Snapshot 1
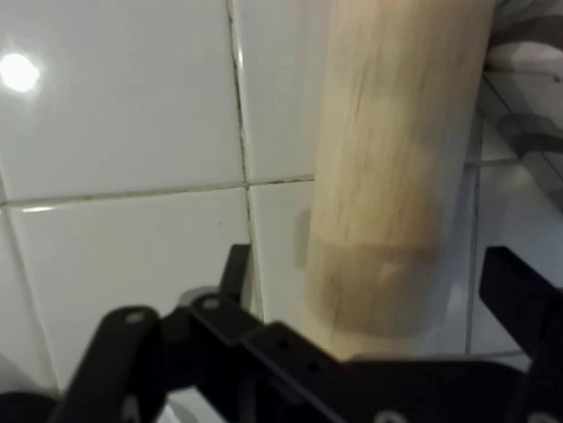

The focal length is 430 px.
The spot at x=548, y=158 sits seventeen centimetres from the camera.
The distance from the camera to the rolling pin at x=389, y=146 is fifteen centimetres.
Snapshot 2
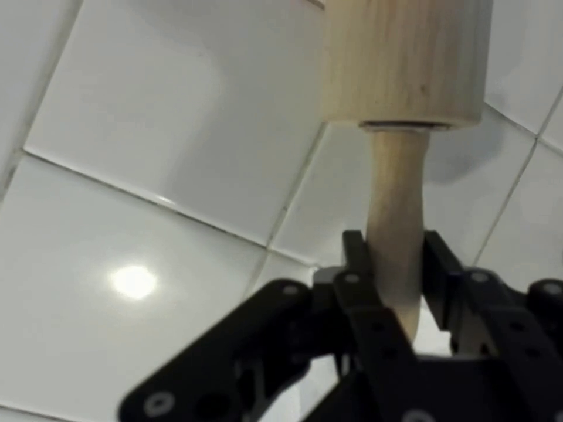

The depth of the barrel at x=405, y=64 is thirteen centimetres.
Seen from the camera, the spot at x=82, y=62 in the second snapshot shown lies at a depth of eighteen centimetres.
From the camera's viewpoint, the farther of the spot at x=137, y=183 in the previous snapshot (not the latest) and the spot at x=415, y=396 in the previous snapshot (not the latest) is the spot at x=137, y=183 in the previous snapshot (not the latest).
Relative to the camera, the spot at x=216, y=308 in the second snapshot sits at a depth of twenty-one centimetres.
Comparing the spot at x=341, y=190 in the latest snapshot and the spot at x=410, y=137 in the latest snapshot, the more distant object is the spot at x=341, y=190 in the latest snapshot.
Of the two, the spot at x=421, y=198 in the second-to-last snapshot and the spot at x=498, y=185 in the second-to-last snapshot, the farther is the spot at x=498, y=185 in the second-to-last snapshot.
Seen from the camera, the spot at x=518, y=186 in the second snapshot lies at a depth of twenty-three centimetres.
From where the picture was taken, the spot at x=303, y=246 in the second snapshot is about twenty-one centimetres away.
